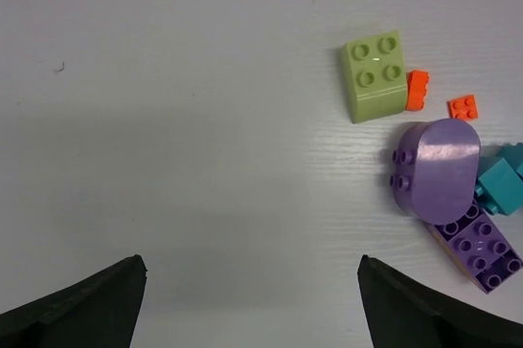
Query: Would a small pan to the right move the purple brick at 472,241 closer to the edge of the picture? Format: JSON
Result: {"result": "no"}
Query: With x increasing toward the image's left edge, which of the purple brick at 472,241 or the lime green lego at 373,59 has the smaller x? Format: JSON
Result: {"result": "the purple brick"}
